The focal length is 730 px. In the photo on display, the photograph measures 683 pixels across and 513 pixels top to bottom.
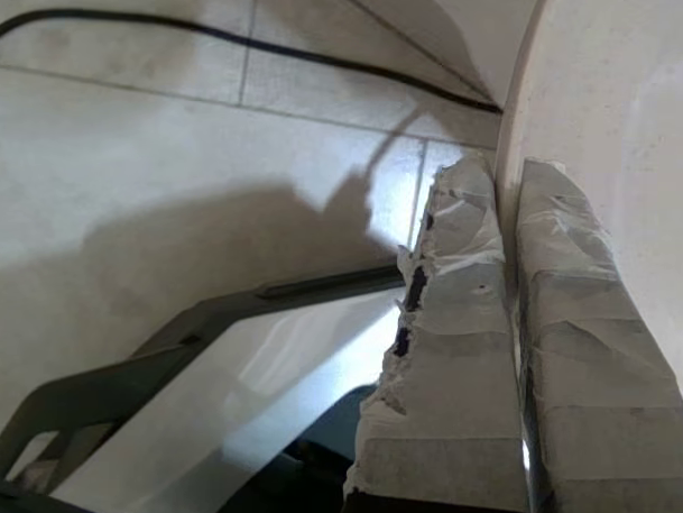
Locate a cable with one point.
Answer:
(117, 16)

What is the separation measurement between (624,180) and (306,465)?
427 millimetres

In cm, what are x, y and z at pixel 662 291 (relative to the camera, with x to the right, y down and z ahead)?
(7.3, 0.8, 15.9)

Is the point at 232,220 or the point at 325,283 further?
the point at 232,220

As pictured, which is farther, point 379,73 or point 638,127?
point 379,73

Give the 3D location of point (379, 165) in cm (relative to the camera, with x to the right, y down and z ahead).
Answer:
(3.9, -8.9, 71.5)

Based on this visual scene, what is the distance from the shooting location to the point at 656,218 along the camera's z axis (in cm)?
15.5

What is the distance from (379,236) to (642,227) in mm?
575

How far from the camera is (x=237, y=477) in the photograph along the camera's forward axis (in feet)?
1.627

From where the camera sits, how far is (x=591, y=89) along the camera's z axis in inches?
5.59

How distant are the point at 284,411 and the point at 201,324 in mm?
79

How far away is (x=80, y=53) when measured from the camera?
65.8cm

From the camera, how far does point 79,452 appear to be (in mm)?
505

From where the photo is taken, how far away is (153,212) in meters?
0.691

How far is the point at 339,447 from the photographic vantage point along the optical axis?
51.1cm

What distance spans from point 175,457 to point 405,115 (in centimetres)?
38.3

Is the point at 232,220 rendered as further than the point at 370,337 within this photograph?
Yes

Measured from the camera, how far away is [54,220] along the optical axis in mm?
680
